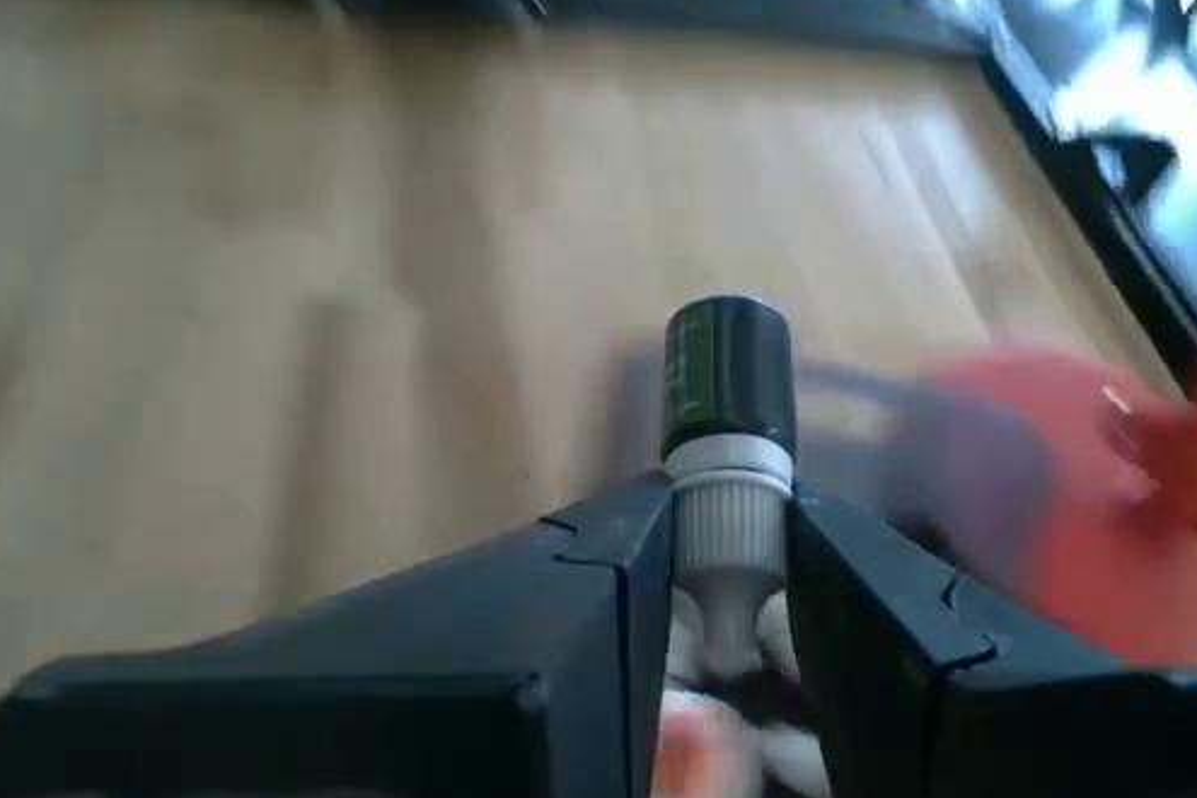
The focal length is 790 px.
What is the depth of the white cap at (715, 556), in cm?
9.4
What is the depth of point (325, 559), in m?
0.257
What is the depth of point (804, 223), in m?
0.414
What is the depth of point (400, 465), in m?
0.283
